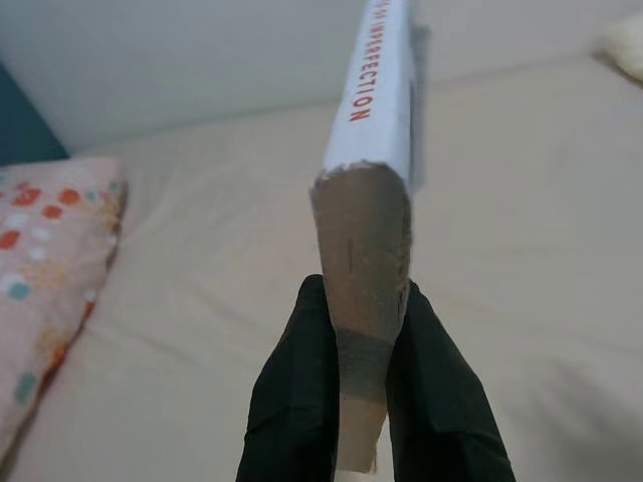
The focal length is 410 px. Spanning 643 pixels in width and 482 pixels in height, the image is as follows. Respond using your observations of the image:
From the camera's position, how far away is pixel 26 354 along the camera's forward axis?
1.598 feet

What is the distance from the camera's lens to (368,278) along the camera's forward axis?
6.7 cm

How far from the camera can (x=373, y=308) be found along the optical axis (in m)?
0.070

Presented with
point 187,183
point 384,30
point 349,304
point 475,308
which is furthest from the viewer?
point 187,183

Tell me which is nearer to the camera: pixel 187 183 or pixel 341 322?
pixel 341 322

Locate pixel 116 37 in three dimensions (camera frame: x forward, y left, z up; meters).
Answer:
(0.887, 0.454, 0.440)

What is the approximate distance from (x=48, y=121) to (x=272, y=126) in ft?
1.937

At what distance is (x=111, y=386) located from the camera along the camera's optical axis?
48.6cm

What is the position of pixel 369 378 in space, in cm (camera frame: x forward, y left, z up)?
(8.2, -0.9, -2.8)

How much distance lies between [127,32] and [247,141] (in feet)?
1.175

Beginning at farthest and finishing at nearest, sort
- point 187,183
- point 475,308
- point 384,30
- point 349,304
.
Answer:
point 187,183
point 475,308
point 384,30
point 349,304

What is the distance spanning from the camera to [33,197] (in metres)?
0.634

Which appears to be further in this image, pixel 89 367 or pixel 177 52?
pixel 177 52

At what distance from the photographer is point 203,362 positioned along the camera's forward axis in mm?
484

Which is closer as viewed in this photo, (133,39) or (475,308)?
(475,308)

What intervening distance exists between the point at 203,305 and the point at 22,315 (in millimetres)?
217

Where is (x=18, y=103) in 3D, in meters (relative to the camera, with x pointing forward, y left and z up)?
(0.932, 0.699, 0.310)

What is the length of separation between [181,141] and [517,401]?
2.784ft

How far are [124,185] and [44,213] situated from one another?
7.70 inches

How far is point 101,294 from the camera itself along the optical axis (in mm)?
629

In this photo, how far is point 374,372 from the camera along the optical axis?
80 millimetres

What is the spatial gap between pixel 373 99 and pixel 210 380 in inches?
17.58

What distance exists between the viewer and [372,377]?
8.2 centimetres
